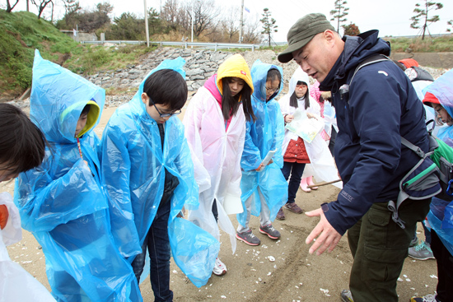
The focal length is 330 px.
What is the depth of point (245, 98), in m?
2.161
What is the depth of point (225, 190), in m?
2.170
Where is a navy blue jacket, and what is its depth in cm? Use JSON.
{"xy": [371, 129], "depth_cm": 123.3}
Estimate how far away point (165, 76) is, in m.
1.589
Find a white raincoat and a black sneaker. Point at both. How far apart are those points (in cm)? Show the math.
White raincoat: at (216, 149), depth ≈ 202.2 cm
Black sneaker: at (421, 252), depth ≈ 230.2 cm
Difference in the image plane ≈ 157.1 cm
Depth difference = 230.2 - 202.2 = 28.0 cm
Distance = √(difference in the image plane² + depth difference²) = √(157.1² + 28.0²) = 159.6 cm
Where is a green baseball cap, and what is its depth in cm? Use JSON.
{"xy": [304, 33], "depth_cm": 143.5}
